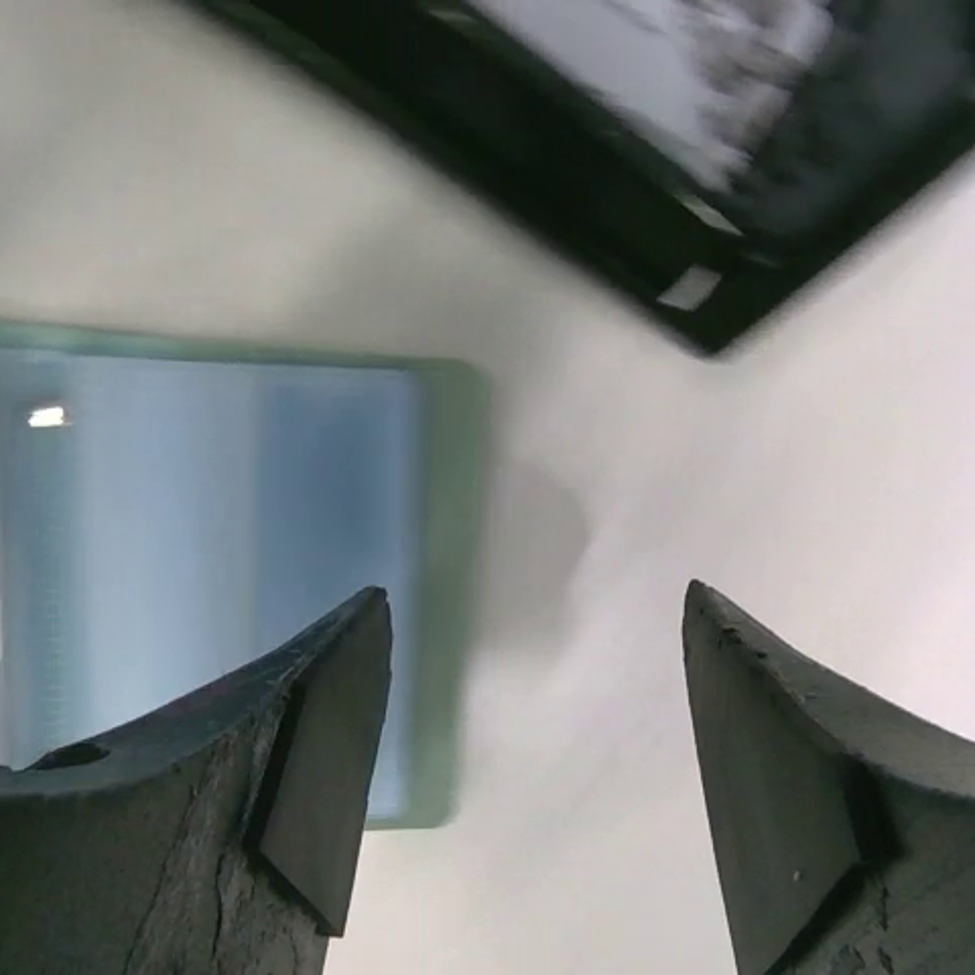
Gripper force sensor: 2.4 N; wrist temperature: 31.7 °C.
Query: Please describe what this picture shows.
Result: Two dark gripper fingers are seen above a pale surface, with a flat blue rectangular object with a green border on the left and part of a black-edged object at the top.
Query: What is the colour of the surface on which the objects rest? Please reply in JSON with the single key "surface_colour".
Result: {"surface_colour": "off-white"}
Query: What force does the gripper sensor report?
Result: The gripper force sensor reports 2.4 N.
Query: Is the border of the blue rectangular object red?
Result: No, its border is green.
Query: Is the gripper's aim off the point located at column 661, row 61 by no more than 3 centimetres? Write 1 for yes and 0 for no.
Result: 0
Query: In the approach direction, what's the distance between the fingertips and the point located at column 661, row 61? Give it in centimetres. Digits only.
Result: 9.0
